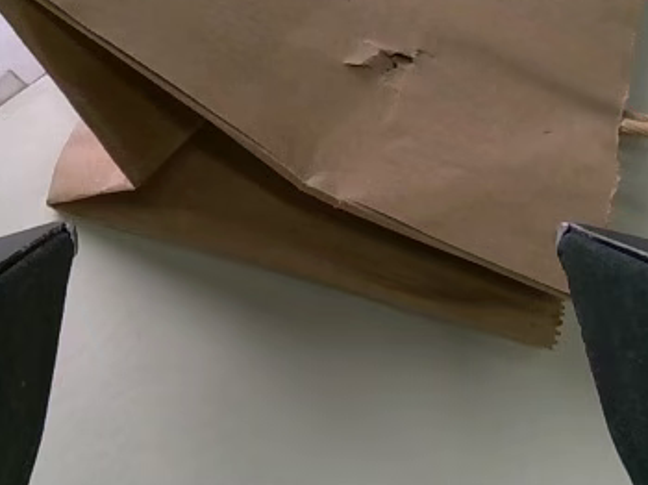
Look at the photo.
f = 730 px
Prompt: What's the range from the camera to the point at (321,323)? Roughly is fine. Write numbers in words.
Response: one hundred seventy millimetres

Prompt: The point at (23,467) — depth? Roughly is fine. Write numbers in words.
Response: seventy-nine millimetres

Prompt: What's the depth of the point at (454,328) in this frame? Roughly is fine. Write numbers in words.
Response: one hundred sixty-eight millimetres

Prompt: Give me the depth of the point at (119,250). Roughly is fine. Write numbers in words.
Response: one hundred eighty-three millimetres

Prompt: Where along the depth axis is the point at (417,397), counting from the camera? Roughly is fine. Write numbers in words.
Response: one hundred sixty millimetres

